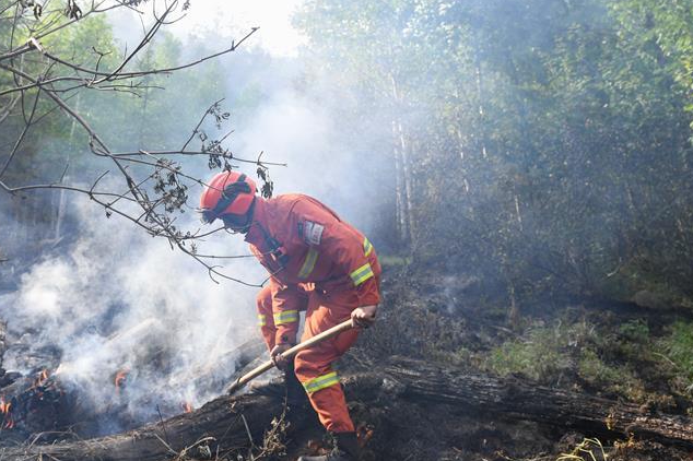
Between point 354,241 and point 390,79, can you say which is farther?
point 390,79

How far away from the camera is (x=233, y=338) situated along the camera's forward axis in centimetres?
663

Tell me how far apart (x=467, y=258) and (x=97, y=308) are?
6780 millimetres

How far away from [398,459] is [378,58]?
1165 cm

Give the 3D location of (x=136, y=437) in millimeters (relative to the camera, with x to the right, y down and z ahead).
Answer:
(-1574, 1540, 3782)

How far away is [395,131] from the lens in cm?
1313

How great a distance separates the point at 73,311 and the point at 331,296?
5440 mm

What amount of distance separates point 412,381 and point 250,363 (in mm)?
1940

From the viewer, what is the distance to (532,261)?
32.3 feet

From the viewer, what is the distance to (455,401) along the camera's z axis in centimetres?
451

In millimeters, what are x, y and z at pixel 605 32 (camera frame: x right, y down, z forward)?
(4578, -3570, 9561)

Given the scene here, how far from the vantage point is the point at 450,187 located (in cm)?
1081

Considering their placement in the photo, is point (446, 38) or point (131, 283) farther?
point (446, 38)

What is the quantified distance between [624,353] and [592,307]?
82.7 inches

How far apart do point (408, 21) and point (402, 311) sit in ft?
29.5

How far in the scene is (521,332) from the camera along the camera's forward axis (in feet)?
26.9

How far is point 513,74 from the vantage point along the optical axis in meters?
10.8

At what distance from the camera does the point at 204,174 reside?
12.2m

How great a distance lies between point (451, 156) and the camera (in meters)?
11.4

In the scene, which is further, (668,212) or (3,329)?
(668,212)

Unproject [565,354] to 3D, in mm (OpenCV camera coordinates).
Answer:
(2720, 1540, 6942)

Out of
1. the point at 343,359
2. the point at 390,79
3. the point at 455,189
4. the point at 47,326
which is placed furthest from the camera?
the point at 390,79

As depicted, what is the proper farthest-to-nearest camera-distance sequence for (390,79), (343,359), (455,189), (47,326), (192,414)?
1. (390,79)
2. (455,189)
3. (47,326)
4. (343,359)
5. (192,414)
